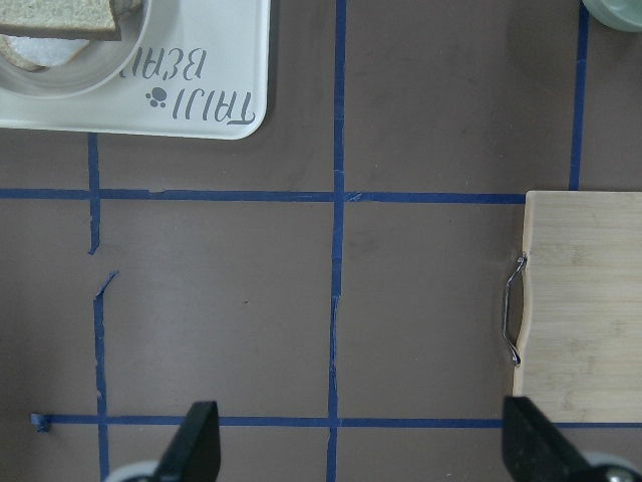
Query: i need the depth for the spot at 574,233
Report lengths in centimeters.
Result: Looks like 45.8 centimeters.
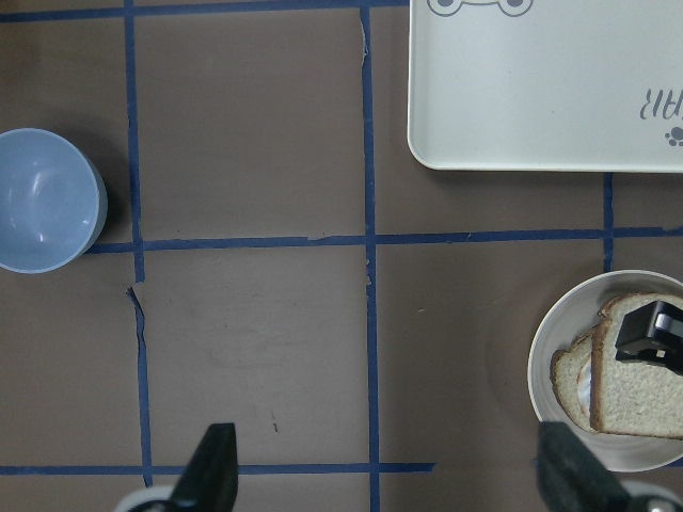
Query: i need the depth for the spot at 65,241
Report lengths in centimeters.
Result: Looks like 50.8 centimeters.
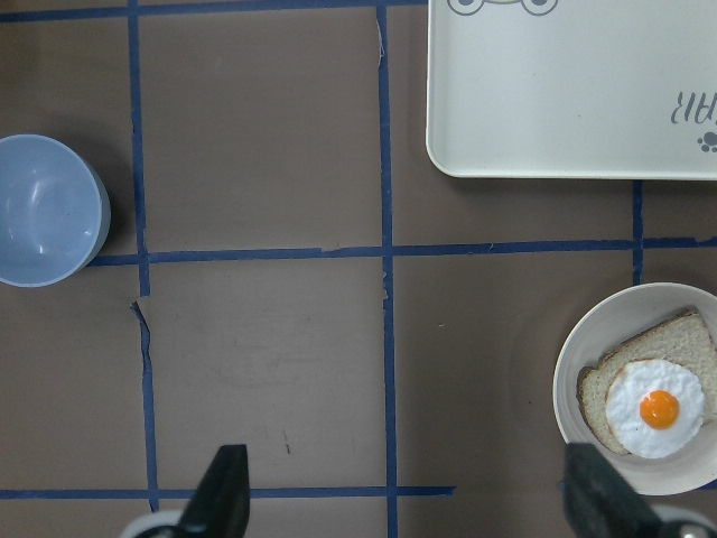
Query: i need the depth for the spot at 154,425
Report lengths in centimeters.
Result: Looks like 51.9 centimeters.
